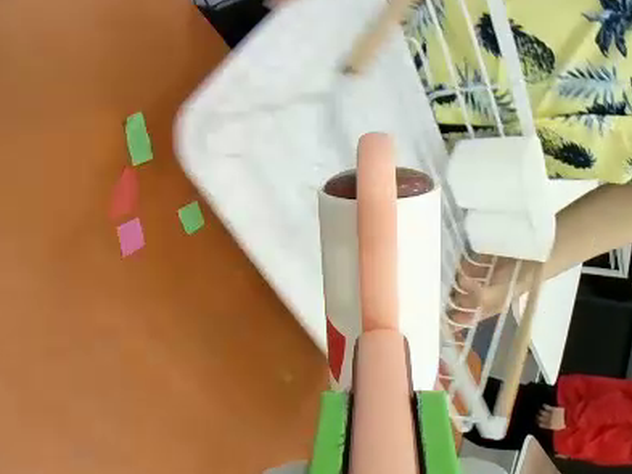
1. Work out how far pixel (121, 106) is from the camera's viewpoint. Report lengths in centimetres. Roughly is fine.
Roughly 42 centimeters.
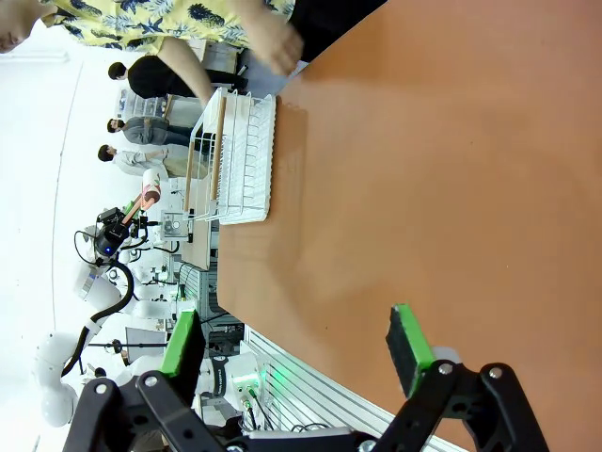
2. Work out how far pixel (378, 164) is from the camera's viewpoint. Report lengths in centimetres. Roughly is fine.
Roughly 49 centimeters.
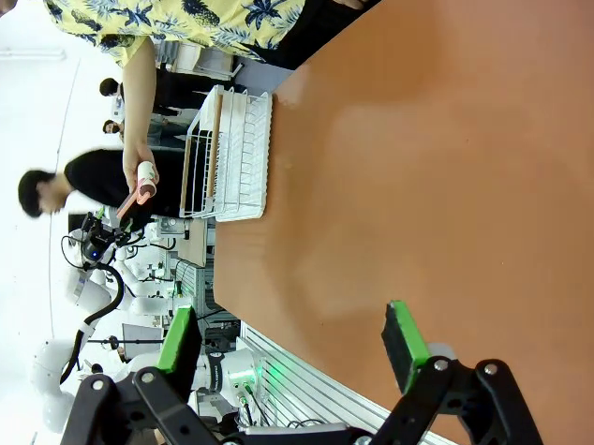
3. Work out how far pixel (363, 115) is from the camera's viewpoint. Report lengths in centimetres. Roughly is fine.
Roughly 52 centimeters.
